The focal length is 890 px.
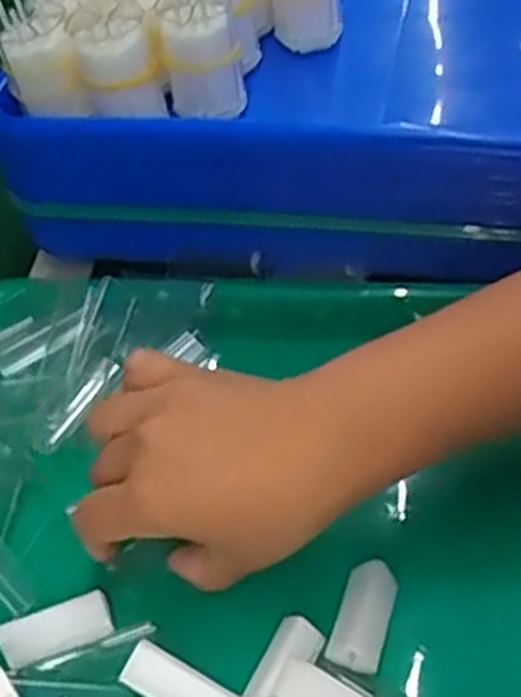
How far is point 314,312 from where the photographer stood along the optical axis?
0.473 metres

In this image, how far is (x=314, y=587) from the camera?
0.394 m

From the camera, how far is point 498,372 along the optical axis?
32.2cm

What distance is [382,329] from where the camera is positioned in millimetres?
471

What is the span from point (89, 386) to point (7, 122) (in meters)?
0.143

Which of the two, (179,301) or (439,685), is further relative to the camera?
(179,301)

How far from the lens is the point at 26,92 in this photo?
454mm

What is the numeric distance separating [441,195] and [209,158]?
0.116m

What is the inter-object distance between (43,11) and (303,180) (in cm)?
15.6

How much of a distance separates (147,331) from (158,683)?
0.587 feet

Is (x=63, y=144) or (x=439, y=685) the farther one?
(x=63, y=144)

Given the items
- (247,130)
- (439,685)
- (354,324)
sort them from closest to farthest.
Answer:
(439,685)
(247,130)
(354,324)

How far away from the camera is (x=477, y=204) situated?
16.69 inches

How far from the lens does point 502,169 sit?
408 millimetres

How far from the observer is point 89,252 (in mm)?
511

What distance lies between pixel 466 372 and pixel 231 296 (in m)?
0.183

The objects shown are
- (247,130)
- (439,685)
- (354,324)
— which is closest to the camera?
(439,685)

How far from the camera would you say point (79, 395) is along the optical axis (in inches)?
17.33

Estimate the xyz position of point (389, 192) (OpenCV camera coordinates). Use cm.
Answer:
(6.3, -7.7, 43.4)

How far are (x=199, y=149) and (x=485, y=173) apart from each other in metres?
0.140

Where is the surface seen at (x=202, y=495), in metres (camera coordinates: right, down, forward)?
(-0.022, 0.055, 0.338)

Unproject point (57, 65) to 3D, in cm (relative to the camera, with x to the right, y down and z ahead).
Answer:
(-10.1, -14.1, 44.4)
